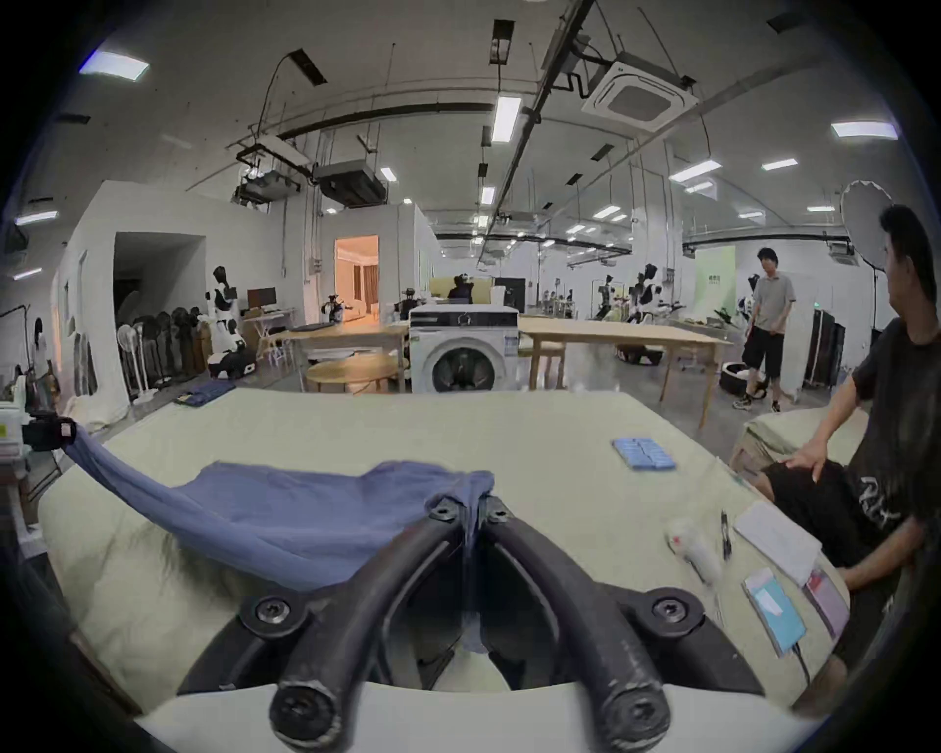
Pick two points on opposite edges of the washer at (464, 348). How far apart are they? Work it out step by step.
Actual size ≈ 58.7 cm
Opposite edges: (409, 348), (517, 348)
Size in pixels = 517 − 409 = 108 px
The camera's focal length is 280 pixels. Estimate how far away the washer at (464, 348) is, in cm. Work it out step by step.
Distance = focal length × actual size ÷ size in pixels = 280 × 58.7 ÷ 108 = 152.2 cm
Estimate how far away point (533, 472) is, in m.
0.561
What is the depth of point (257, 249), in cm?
424.9
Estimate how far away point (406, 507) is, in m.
0.418
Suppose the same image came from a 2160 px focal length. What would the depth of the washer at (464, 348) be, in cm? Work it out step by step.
Distance = focal length × actual size ÷ size in pixels = 2160 × 58.7 ÷ 108 = 1174.0 cm
